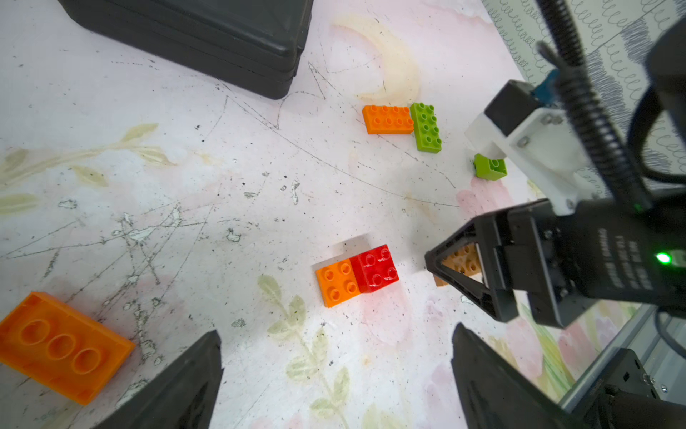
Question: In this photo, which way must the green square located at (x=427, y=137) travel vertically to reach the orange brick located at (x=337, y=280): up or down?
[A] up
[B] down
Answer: [B] down

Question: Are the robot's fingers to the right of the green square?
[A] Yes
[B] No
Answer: [B] No

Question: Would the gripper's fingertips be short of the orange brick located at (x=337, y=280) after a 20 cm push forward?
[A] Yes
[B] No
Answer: [B] No

